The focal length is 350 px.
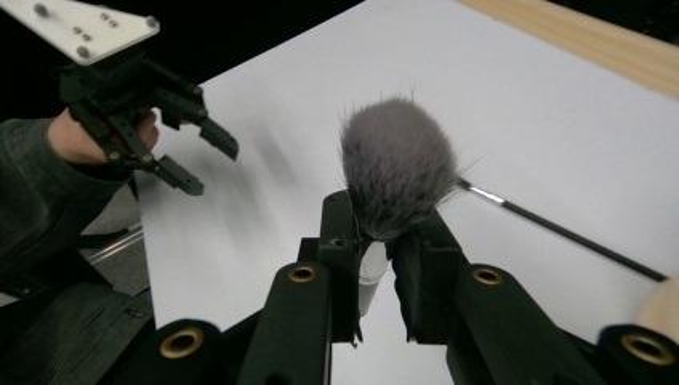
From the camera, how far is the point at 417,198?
0.077m

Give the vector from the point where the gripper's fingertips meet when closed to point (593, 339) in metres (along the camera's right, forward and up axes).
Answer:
(0.152, 0.105, -0.086)

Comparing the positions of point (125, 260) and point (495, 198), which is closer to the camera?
point (495, 198)

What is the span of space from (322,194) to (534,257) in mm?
190

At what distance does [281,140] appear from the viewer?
414mm

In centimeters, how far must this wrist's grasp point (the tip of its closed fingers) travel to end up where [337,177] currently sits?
24.6

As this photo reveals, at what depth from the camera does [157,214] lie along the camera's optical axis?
1.289 ft

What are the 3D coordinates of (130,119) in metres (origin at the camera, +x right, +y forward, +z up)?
(-0.178, 0.295, 0.062)

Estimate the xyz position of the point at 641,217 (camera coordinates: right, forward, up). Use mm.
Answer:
(223, 255, -18)

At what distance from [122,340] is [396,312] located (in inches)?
11.89

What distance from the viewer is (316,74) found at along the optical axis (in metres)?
0.477

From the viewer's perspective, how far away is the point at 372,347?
0.249 metres

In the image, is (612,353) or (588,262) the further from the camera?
(588,262)

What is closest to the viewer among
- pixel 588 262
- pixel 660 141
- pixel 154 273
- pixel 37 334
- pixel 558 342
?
pixel 558 342

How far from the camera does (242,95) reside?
49.1 cm

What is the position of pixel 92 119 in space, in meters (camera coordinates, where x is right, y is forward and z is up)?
(-0.195, 0.273, 0.058)

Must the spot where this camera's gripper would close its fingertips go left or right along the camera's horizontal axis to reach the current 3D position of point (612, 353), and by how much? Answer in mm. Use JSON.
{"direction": "right", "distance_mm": 33}

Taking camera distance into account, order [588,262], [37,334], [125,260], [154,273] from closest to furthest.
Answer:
1. [588,262]
2. [154,273]
3. [37,334]
4. [125,260]

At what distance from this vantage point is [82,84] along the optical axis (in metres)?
0.266

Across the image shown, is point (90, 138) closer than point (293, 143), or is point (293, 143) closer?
point (90, 138)

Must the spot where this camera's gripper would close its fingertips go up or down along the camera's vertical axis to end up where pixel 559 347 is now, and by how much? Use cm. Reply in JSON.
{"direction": "down", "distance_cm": 1.6}

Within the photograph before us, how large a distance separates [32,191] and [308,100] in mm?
304

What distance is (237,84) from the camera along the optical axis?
51.1cm

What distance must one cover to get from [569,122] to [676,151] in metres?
0.079

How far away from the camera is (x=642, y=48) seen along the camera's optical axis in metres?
0.385

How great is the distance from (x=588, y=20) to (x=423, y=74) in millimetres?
226

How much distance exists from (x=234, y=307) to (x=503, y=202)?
24.3 centimetres
